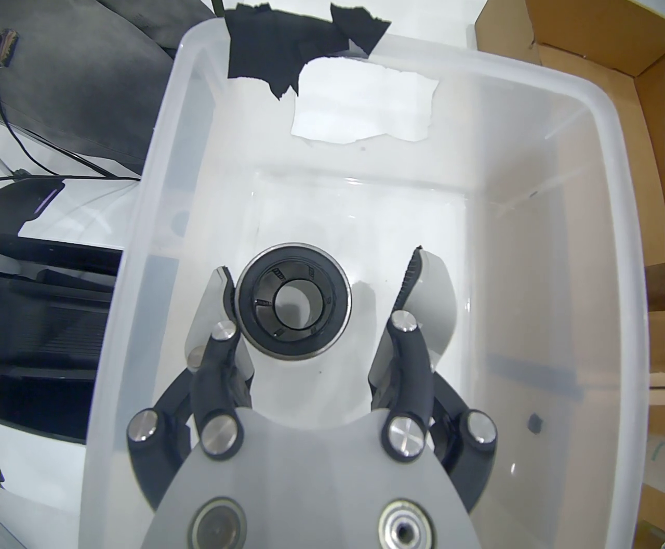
Estimate depth: pixel (322, 163). (in inches) Answer in JSON.
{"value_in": 7.2}
I'm trying to figure out if pixel (449, 249) or pixel (185, 167) is closer to the camera. Which? Answer in JSON.
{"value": "pixel (185, 167)"}
So which is further, pixel (376, 116) or pixel (378, 320)? Answer in JSON.
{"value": "pixel (378, 320)"}
camera to pixel (346, 406) distance pls
(in inches) Answer in JSON.
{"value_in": 6.5}
Say the depth of pixel (470, 127). (in inches) Answer in JSON.
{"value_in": 5.3}
Measure how far pixel (378, 320) and pixel (185, 167) are from each other. (in inches) Answer in JSON.
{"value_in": 5.8}
